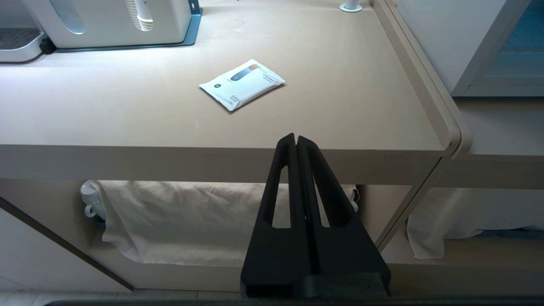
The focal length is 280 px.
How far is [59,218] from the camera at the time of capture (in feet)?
2.341

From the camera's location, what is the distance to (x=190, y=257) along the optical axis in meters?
0.805

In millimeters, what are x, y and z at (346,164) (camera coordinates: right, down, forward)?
(115, 11, 427)

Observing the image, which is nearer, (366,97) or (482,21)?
(482,21)

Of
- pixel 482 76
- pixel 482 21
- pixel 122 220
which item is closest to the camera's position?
pixel 482 21

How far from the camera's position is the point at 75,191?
75.1cm

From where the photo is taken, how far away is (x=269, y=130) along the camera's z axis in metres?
0.428

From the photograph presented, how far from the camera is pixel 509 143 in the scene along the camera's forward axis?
406mm

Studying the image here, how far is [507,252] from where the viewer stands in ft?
2.626

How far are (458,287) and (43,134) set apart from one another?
123.0 centimetres

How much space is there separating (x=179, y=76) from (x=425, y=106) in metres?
0.438

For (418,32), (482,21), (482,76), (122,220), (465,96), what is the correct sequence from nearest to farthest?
(482,21), (482,76), (465,96), (418,32), (122,220)

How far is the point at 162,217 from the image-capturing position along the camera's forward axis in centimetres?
79.7

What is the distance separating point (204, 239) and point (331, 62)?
59.4 cm

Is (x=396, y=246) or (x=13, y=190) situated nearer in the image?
(x=13, y=190)

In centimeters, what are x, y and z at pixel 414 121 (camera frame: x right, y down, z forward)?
(22.4, -5.6, 43.5)

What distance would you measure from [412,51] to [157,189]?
0.691 metres

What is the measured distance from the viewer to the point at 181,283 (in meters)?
1.026

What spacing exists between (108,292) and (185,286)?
343 millimetres

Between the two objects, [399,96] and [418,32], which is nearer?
[399,96]

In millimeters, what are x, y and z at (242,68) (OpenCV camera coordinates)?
(-57, -171, 530)

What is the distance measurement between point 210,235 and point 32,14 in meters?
0.644

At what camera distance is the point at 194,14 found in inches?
27.32
